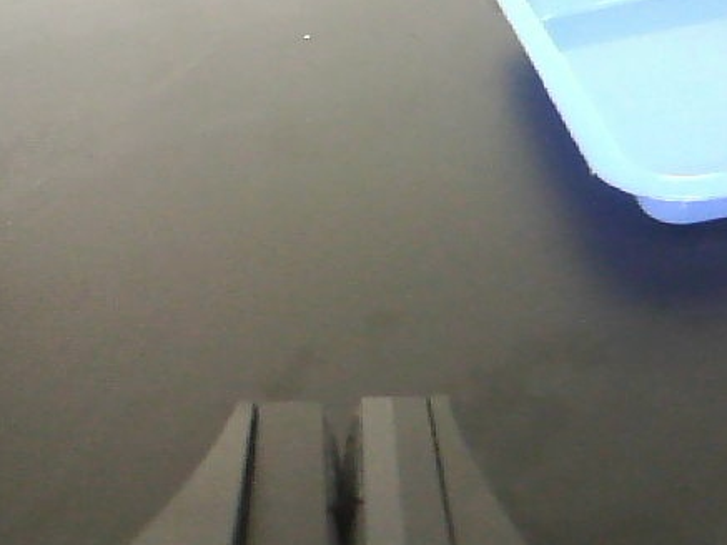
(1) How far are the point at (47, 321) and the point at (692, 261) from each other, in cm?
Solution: Around 26.5 centimeters, point to point.
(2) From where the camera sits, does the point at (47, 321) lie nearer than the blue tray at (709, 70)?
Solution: yes
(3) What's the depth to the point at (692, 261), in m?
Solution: I'd estimate 0.314 meters.
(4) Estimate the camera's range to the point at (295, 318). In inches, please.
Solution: Its depth is about 12.9 inches.
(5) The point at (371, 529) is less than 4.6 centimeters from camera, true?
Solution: no
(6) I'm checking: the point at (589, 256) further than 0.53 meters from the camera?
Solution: no
